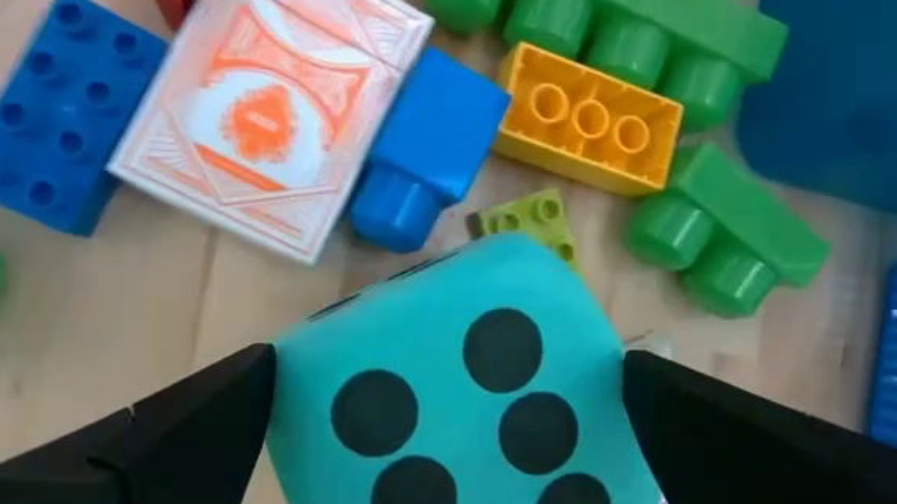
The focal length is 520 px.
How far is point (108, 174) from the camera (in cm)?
15.3
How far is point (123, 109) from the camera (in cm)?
14.8
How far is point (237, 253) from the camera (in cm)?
17.3
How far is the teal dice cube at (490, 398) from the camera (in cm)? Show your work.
True span ≈ 7.2 cm
Edges: (275, 398), (621, 398)
Span in the image = 621 − 275 = 346 px
Depth = focal length × true span ÷ span in the image = 520 × 7.2 ÷ 346 = 10.8 cm
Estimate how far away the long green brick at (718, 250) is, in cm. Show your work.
True span ≈ 4.3 cm
Edges: (690, 290), (765, 188)
Span in the image = √((765 − 690)² + (290 − 188)²) = 127 px
Depth = focal length × true span ÷ span in the image = 520 × 4.3 ÷ 127 = 17.6 cm
